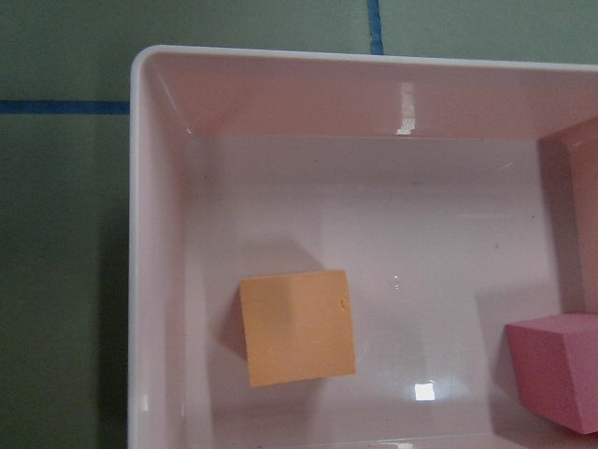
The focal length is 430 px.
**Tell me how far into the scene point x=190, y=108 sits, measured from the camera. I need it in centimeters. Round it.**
Depth: 28 cm.

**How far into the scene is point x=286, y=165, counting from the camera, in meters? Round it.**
I'd estimate 0.33 m.

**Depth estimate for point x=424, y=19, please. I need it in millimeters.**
It's roughly 356 mm from the lens.

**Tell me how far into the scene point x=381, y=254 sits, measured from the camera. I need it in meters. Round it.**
Estimated at 0.33 m.

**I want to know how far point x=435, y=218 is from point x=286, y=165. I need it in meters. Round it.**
Around 0.12 m, point to point.

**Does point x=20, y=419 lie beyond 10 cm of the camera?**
Yes.

